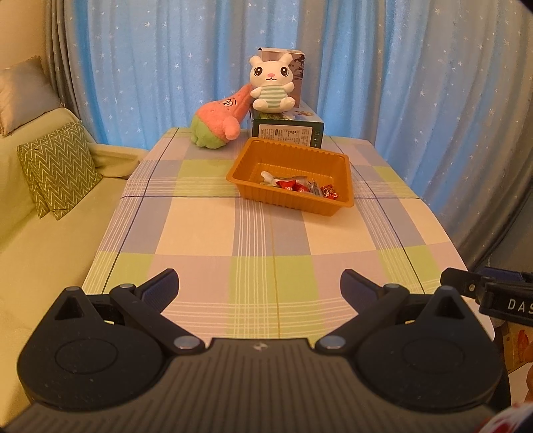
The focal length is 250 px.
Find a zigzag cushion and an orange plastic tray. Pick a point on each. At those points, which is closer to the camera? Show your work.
Zigzag cushion: pixel (60, 160), depth ≈ 88.4 cm
Orange plastic tray: pixel (283, 160), depth ≈ 66.8 cm
Depths: 66.8 < 88.4
Closer: orange plastic tray
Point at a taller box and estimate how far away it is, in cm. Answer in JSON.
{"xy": [267, 54], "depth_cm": 64.1}
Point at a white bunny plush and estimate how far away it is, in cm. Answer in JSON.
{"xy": [270, 77], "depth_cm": 61.5}
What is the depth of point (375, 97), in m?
0.80
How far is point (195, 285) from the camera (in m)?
0.39
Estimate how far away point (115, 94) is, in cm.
107.3
